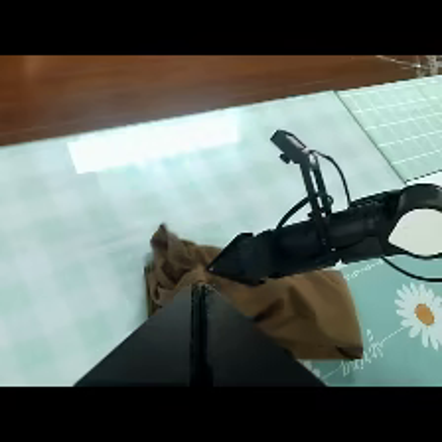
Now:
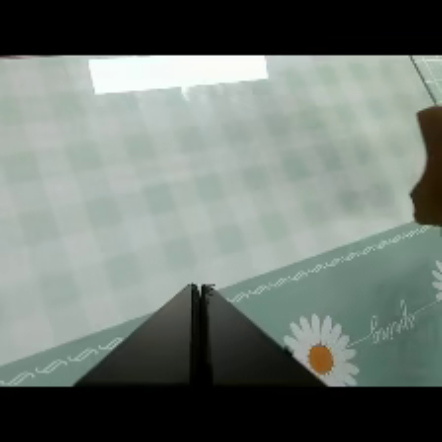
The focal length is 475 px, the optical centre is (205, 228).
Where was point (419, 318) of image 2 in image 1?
[387, 345]
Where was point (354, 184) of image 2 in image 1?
hidden
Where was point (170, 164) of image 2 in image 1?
[133, 229]
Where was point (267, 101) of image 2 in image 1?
[219, 163]
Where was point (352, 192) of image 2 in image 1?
hidden
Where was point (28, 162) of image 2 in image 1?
[2, 242]
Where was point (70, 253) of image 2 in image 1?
[45, 320]
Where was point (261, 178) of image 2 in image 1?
[220, 232]
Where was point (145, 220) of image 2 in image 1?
[113, 282]
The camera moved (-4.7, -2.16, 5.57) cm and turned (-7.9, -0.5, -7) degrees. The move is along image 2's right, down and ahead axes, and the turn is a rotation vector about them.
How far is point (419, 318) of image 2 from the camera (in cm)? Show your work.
Same point in image 1: (387, 345)
Lens distortion: small
Without the rotation = (387, 345) rotated by (7.9, 0.5, 7) degrees = (375, 299)
Parallax in x = 375 - 419 = -44 px
Pixels from centre = 375 - 205 = 170 px
Depth = (focal length × move right - pixels from centre × move ahead) / parallax = (475 × (-4.7) - 170 × 5.57) / (-44) = (-2232.5 - 946.9) / (-44) = -3179.4 / (-44) = 72.3 cm
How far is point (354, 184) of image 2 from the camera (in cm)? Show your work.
Same point in image 1: hidden, so can't triangulate
Depth by eye ≈ 76.4 cm
